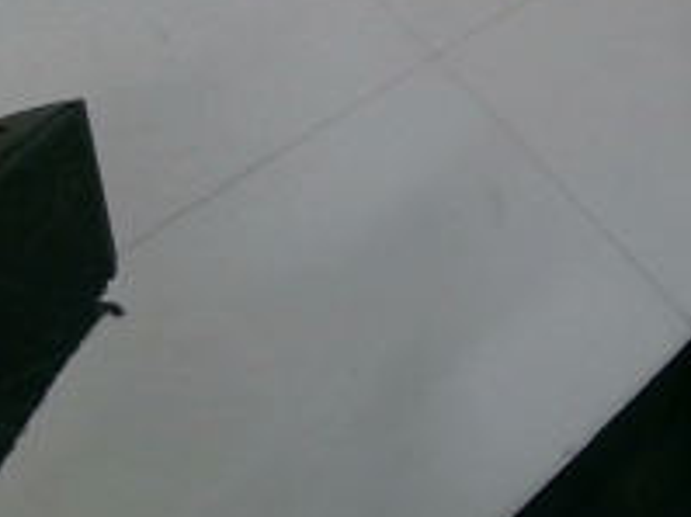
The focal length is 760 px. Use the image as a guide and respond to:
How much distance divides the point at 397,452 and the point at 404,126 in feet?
0.29

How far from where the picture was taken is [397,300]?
0.628 feet

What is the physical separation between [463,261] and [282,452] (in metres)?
0.07

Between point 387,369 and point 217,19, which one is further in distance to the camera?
point 217,19

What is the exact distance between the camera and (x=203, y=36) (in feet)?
0.71

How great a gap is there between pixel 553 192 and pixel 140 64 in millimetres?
121

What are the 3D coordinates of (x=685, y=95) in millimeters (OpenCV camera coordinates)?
(106, -51, 223)

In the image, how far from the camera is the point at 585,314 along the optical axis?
0.19 meters

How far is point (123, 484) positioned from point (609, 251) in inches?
5.23

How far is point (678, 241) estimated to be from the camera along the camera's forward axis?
204 mm

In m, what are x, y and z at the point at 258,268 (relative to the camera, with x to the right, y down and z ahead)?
(-0.021, 0.002, 0.192)

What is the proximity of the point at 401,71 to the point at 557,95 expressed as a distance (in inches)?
1.88

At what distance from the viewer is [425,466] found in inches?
6.96

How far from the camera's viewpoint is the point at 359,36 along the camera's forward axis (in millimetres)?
222

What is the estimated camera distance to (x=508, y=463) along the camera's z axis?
0.585 ft

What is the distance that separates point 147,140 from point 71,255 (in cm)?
12.8

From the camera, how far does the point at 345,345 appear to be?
18.6cm

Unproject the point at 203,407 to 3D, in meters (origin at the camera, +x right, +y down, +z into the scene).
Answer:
(-0.032, 0.034, 0.179)

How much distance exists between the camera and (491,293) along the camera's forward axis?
19.4cm

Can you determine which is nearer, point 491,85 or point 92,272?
point 92,272

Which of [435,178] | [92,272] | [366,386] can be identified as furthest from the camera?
[435,178]

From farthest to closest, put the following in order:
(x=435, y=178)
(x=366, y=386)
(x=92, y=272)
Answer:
(x=435, y=178), (x=366, y=386), (x=92, y=272)

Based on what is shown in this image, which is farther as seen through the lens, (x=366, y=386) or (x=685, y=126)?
(x=685, y=126)
